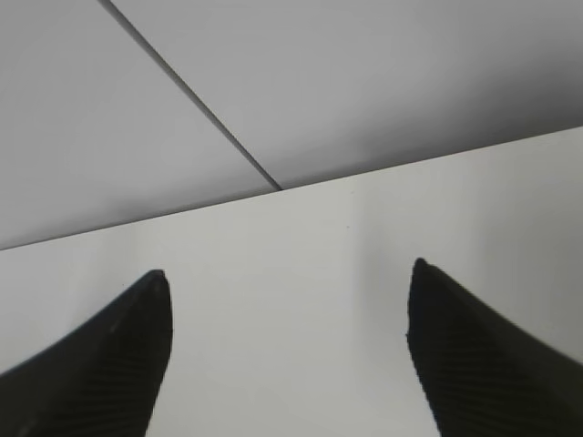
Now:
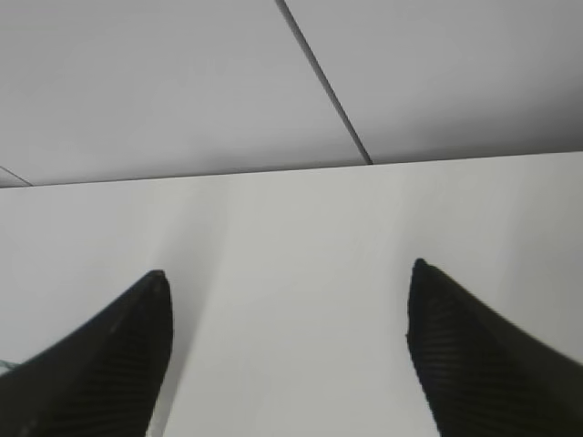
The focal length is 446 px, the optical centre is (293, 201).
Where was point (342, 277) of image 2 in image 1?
[259, 309]
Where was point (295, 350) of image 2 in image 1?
[220, 395]
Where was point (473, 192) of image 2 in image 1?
[370, 205]
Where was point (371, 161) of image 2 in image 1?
[280, 187]
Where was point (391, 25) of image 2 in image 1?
[260, 57]
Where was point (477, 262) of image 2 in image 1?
[381, 273]
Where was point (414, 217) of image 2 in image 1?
[320, 237]
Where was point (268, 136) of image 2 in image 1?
[172, 176]
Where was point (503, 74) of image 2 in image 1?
[376, 90]
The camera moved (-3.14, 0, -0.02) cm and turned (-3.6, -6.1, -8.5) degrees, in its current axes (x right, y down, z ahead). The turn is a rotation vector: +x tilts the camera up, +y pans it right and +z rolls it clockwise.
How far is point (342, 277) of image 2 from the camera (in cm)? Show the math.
In image 1: (259, 309)
Lens distortion: small
Corrected for the turn = (259, 309) rotated by (3.6, 6.1, 8.5) degrees = (293, 277)
Shift in x = 293 − 342 = -49 px
Pixels from centre = 293 − 293 = 0 px
Depth = (focal length × move right − pixels from centre × move ahead) ÷ shift = (446 × (-3.14) − 0 × (-0.02)) ÷ (-49) = (-1400.44 − 0) ÷ (-49) = -1400.44 ÷ (-49) = 28.6 cm
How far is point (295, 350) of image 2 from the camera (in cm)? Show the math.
In image 1: (220, 395)
Lens distortion: small
Corrected for the turn = (220, 395) rotated by (3.6, 6.1, 8.5) degrees = (244, 351)
Shift in x = 244 − 295 = -51 px
Pixels from centre = 244 − 293 = -49 px
Depth = (focal length × move right − pixels from centre × move ahead) ÷ shift = (446 × (-3.14) − (-49) × (-0.02)) ÷ (-51) = (-1400.44 − 0.98) ÷ (-51) = -1401.42 ÷ (-51) = 27.5 cm
